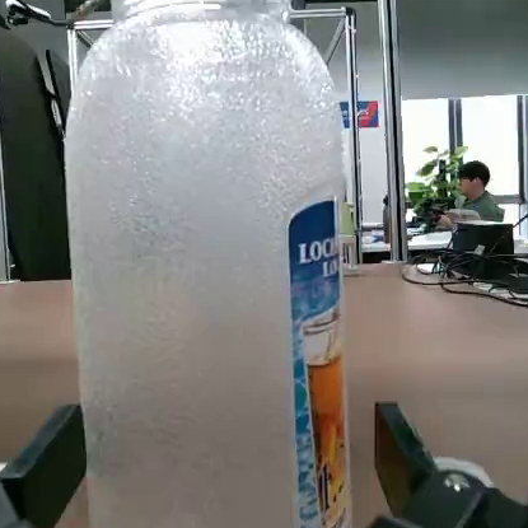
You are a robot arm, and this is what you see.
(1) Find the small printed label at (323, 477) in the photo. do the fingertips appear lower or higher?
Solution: In the photo, the fingertips appear higher than the small printed label at (323, 477).
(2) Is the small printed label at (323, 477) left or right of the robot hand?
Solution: Right, I think.
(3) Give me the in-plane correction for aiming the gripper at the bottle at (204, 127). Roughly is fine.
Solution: Just 0 inches left and 3 inches up.
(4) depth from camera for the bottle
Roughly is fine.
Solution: The camera is 5 inches from the bottle.
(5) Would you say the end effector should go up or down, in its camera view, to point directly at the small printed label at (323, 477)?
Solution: Down from the camera's view.
